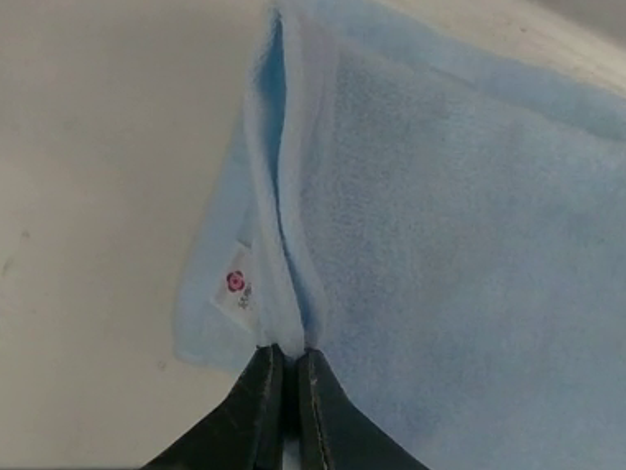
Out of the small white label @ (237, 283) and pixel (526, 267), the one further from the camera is the small white label @ (237, 283).
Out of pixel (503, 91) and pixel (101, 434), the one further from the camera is pixel (101, 434).
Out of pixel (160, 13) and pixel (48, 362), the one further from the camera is pixel (48, 362).
